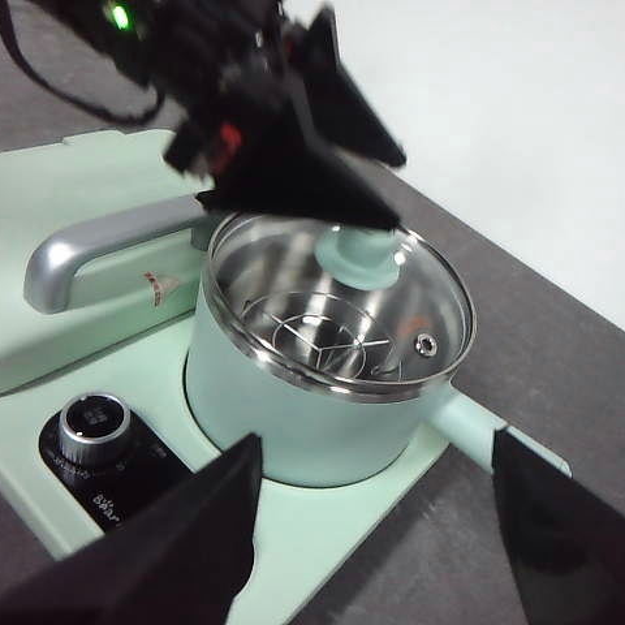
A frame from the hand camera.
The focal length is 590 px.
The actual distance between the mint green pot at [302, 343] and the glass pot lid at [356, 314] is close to 1.6 inches.
